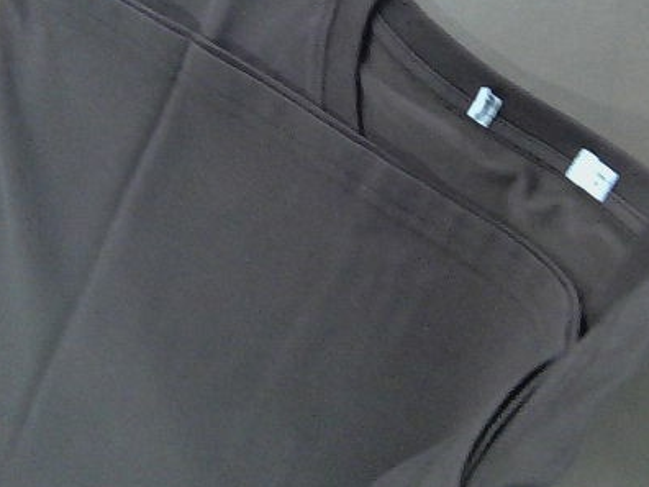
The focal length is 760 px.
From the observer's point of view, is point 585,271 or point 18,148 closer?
point 585,271

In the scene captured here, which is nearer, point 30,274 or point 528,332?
point 528,332

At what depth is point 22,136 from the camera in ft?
1.284

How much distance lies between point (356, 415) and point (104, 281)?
14.1 centimetres

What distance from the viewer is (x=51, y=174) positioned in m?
0.387

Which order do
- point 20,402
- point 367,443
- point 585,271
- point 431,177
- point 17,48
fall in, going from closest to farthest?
point 585,271 → point 431,177 → point 367,443 → point 17,48 → point 20,402

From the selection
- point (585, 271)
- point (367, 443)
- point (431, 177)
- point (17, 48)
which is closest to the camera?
point (585, 271)

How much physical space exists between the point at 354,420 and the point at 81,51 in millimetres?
217

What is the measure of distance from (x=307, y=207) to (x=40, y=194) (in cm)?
14.6

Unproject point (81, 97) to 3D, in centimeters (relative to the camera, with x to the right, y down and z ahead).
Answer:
(-11.8, -7.1, 37.4)

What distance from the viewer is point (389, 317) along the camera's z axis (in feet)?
1.076

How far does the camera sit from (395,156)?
0.319 meters

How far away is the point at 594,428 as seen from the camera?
306 millimetres

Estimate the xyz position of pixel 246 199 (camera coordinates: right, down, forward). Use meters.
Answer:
(-0.035, -0.020, 0.348)

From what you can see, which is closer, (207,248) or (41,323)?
(207,248)

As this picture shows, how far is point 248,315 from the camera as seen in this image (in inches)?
13.96

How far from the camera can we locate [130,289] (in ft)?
1.233

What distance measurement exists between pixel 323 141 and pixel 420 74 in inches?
2.03

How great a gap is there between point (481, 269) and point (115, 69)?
0.196m

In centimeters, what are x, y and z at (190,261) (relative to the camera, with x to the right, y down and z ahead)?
(-6.2, 0.8, 36.2)

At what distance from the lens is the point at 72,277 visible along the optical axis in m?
0.389

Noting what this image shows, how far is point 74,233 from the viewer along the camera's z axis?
0.386m

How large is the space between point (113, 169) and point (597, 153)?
224 millimetres
